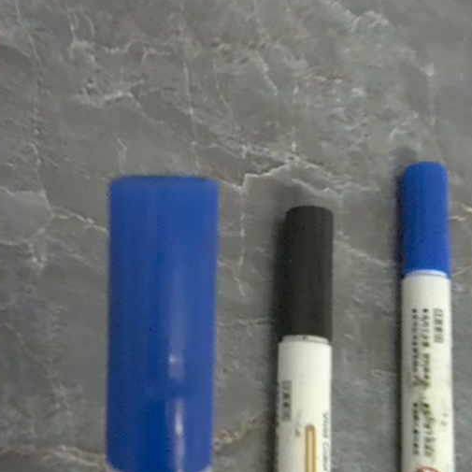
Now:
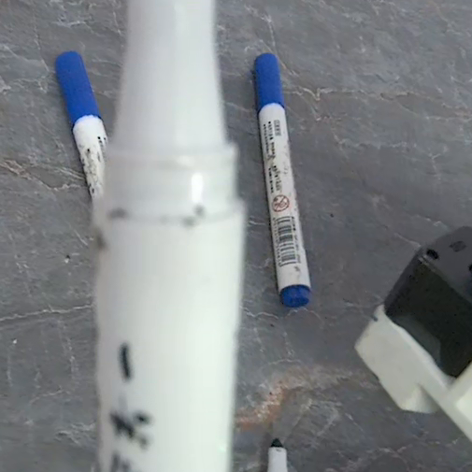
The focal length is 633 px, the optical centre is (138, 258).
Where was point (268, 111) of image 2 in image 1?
[418, 284]
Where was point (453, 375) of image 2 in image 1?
moved
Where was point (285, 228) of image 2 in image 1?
out of view
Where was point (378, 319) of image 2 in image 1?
moved
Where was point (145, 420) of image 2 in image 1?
moved
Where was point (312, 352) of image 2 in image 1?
out of view
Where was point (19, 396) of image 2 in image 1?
out of view
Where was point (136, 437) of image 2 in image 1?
moved
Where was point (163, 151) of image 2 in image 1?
moved
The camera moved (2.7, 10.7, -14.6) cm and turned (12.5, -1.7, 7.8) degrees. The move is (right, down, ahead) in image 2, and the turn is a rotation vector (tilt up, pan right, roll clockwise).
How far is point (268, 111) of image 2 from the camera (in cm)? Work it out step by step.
In image 1: (418, 284)
Lens distortion: small, but non-square pixels can throw off triangulation
Depth ~ 32.6 cm
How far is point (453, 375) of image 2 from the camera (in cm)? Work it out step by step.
In image 1: it moved, so can't triangulate
Depth ~ 18.3 cm
